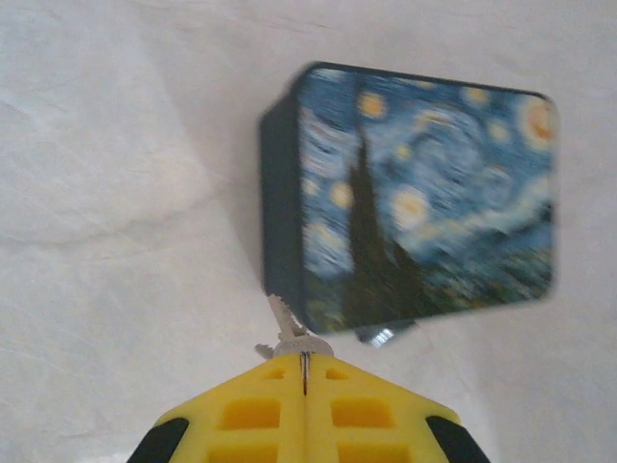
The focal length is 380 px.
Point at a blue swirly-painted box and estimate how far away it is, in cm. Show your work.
Pixel: (408, 192)
Opposite edges: (408, 75), (408, 319)
Apparent span = 319 - 75 = 244 px
Real span ~ 12.5 cm
Depth = focal length * real span / apparent span = 380 * 12.5 / 244 = 19.5 cm
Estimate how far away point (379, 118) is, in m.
0.186
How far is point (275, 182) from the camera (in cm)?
20.7
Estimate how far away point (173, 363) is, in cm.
22.3
